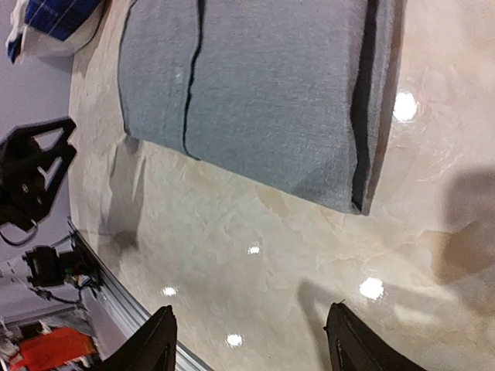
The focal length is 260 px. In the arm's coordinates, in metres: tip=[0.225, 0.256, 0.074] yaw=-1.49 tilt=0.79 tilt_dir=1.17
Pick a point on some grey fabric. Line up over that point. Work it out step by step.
Grey fabric: pixel (288, 81)
Where the gripper would land: (328, 266)
Gap right in the image ~ -0.005 m
Gap up in the image ~ 0.097 m
Image right, in the arm's axes = (cos(yaw), sin(yaw)) = (cos(-1.49), sin(-1.49)) = (0.081, -0.997)
Image up, in the arm's axes = (-sin(yaw), cos(yaw)) = (0.997, 0.081)
Move = gap right * image right + gap up * image up = -0.005 * (0.081, -0.997) + 0.097 * (0.997, 0.081) = (0.096, 0.013) m
Goal = tip + move = (0.225, 0.256) + (0.096, 0.013) = (0.321, 0.269) m
Length of the move = sqrt(0.096**2 + 0.013**2) = 0.097 m
Lined up before the move (within 0.02 m)? 0.097 >= 0.02, so no
